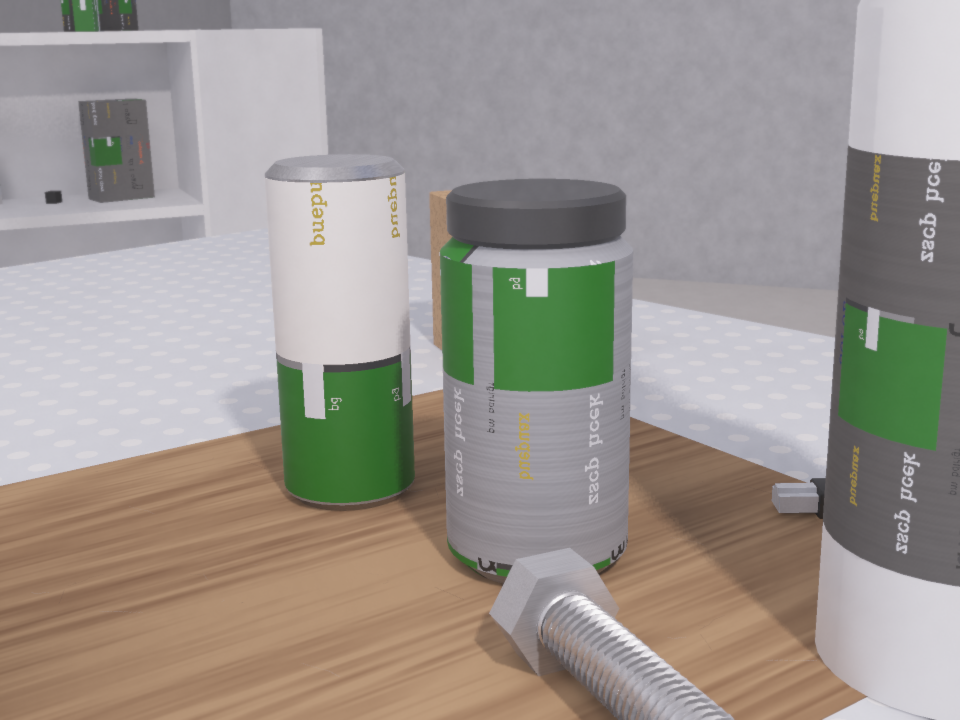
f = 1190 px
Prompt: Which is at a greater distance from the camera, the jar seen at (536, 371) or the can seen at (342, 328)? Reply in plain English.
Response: In terms of distance to the camera, between the jar seen at (536, 371) and the can seen at (342, 328) the larger belongs to the can.

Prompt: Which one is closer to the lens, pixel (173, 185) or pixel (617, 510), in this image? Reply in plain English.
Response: Comparing pixel (173, 185) and pixel (617, 510), the smaller distance from the camera belongs to pixel (617, 510).

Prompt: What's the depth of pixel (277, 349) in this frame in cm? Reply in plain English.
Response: The camera sees pixel (277, 349) at a depth of 46.3cm.

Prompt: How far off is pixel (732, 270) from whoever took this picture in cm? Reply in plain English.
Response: The range from the camera to pixel (732, 270) is 398.2cm.

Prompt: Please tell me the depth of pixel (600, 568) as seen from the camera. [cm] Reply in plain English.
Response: Seen from the camera, pixel (600, 568) lies at a depth of 40.2cm.

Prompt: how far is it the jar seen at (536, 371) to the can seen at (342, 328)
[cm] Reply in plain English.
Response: The real-world distance between the jar seen at (536, 371) and the can seen at (342, 328) is approximately 9.9cm.

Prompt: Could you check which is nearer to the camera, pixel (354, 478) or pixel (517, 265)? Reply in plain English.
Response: Pixel (354, 478) and pixel (517, 265) differ in depth, and the closer of them is pixel (517, 265).

